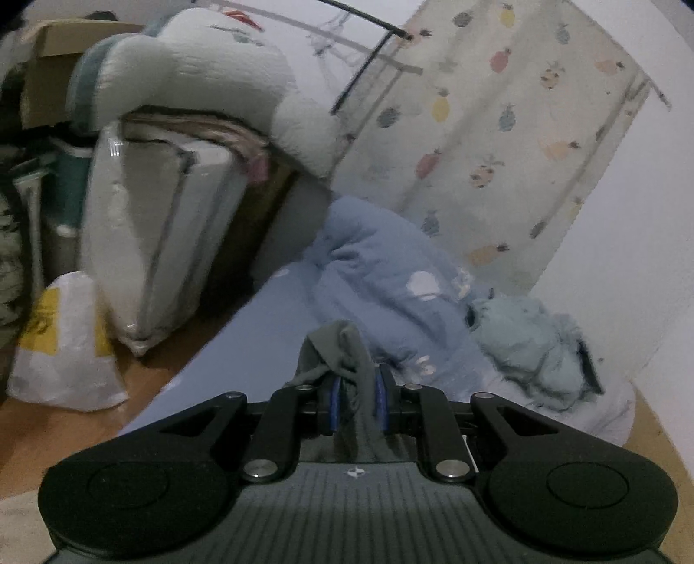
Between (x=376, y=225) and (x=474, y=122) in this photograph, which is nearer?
(x=376, y=225)

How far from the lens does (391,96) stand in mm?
1025

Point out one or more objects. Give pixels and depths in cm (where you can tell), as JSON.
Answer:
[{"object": "grey garment", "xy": [343, 347]}, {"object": "blue bed", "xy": [243, 343], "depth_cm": 61.5}]

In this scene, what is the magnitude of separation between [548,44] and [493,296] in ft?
3.457

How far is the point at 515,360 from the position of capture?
81.9 centimetres

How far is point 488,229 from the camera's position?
1.148 meters

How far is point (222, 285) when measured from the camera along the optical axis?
108.2 cm

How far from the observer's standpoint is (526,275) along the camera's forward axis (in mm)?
1187

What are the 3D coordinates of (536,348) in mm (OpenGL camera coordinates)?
(507, -159, -810)

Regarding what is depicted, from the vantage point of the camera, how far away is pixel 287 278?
0.895 m

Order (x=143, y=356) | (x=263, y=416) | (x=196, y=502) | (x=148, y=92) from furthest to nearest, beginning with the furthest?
(x=143, y=356) → (x=148, y=92) → (x=263, y=416) → (x=196, y=502)

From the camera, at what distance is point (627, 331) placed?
3.792 feet

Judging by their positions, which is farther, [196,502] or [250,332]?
[250,332]

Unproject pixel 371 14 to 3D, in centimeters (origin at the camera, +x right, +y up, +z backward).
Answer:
(4.9, 101.2, -86.0)

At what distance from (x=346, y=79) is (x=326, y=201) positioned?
467mm

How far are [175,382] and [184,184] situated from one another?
36.5 centimetres

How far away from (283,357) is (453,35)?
1.232 meters

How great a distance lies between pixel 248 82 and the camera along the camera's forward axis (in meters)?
0.607
